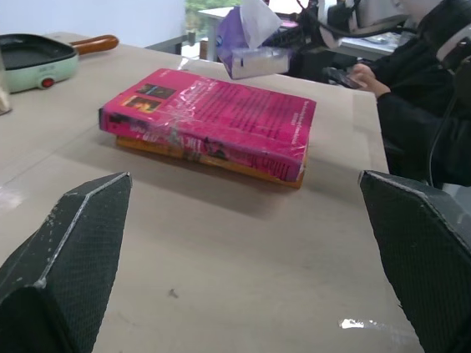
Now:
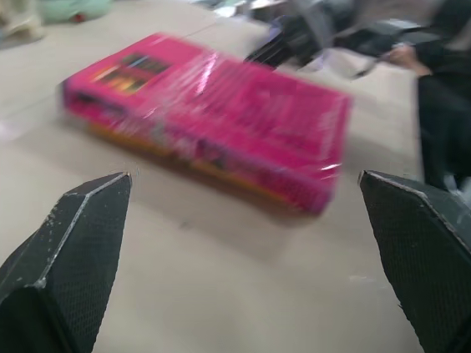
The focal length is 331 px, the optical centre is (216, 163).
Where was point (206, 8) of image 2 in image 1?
[173, 53]
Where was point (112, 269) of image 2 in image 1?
on the gripper
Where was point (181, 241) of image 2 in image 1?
[171, 308]
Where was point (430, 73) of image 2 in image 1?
[388, 90]
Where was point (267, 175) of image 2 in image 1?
moved
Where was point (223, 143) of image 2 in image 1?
moved
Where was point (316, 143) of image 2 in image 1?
moved
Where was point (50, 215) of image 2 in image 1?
on the gripper
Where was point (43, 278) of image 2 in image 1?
on the gripper
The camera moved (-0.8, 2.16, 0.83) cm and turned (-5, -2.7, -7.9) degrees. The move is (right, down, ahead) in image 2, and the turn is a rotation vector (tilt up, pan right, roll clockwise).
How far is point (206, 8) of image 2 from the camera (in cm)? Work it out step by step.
In image 1: (173, 53)
Lens distortion: small
Corrected for the turn = (173, 53) rotated by (5, 2.7, 7.9) degrees = (206, 16)
Shift in y = 16 − 8 = 8 px, too small to triangulate
Depth ≈ 76.4 cm
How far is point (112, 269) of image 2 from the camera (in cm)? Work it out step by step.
In image 1: it moves with the camera, so can't triangulate
Depth ≈ 8.3 cm
